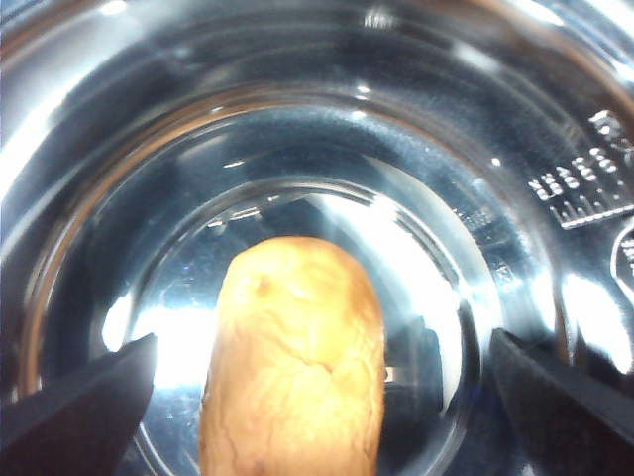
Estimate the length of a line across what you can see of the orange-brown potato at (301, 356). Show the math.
Real span ≈ 4.5 cm
Opposite edges: (212, 356), (382, 356)
Span in pixels = 382 − 212 = 170 px
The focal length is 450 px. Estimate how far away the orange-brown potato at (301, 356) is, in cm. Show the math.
Distance from the camera = focal length × real span ÷ span in pixels = 450 × 4.5 ÷ 170 = 11.9 cm
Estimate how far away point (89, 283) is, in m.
0.153
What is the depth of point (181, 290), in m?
0.167
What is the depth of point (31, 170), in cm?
11.6
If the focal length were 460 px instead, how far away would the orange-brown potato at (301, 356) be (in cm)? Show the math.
Distance from the camera = focal length × real span ÷ span in pixels = 460 × 4.5 ÷ 170 = 12.2 cm
